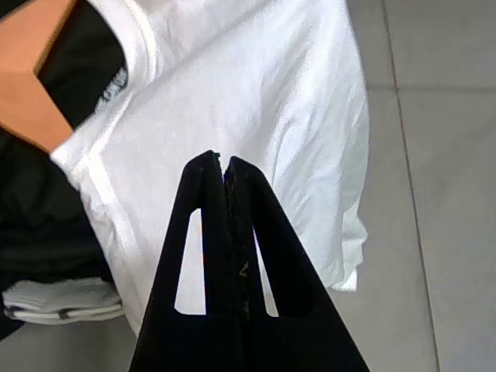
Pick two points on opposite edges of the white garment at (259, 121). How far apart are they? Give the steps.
Real size ≈ 18.9 cm
Endpoints: (86, 121), (367, 121)
Apparent size = 367 − 86 = 281 px
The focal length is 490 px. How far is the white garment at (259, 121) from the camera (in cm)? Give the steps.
Distance = focal length × real size / apparent size = 490 × 18.9 / 281 = 33.0 cm
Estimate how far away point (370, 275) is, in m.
0.67
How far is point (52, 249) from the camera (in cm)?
34.0
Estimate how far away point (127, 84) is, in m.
0.37
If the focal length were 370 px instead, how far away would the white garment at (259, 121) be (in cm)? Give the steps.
Distance = focal length × real size / apparent size = 370 × 18.9 / 281 = 24.9 cm
